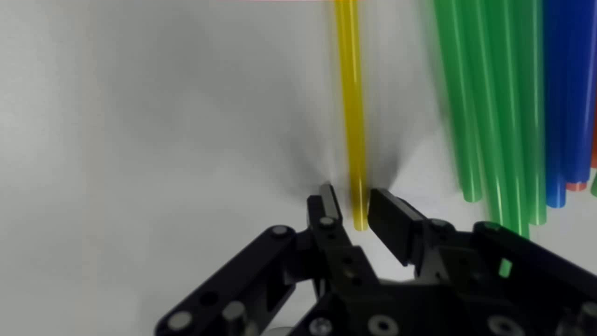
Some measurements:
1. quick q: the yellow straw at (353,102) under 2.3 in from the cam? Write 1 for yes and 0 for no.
0
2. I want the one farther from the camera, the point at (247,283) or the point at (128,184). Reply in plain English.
The point at (128,184), I'd say.
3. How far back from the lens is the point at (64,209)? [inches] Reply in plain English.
Approximately 7.6 in.
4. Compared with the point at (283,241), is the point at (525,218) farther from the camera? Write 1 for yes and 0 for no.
1
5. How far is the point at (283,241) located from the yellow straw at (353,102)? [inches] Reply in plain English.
The distance is about 2.5 in.
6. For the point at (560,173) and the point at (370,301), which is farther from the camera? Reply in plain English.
The point at (560,173) lies farther out.
